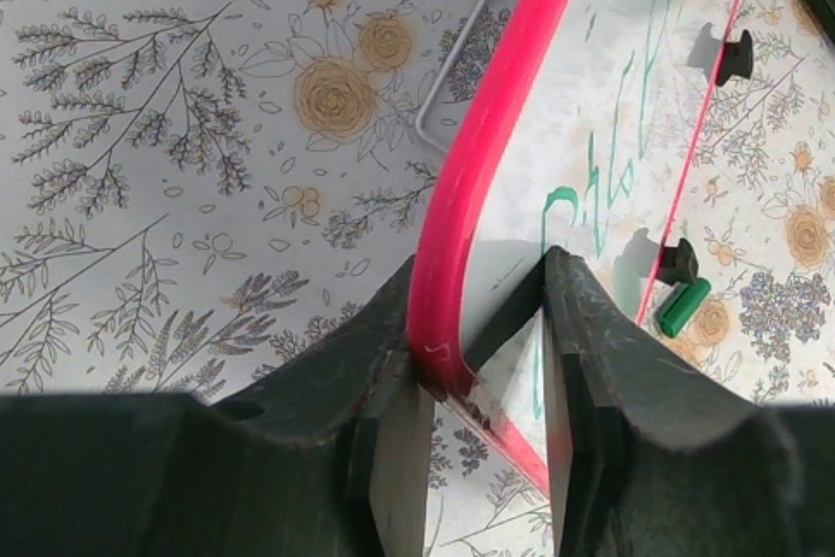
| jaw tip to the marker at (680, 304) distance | 298 mm |
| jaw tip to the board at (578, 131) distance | 32 mm |
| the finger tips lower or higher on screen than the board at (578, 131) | lower |
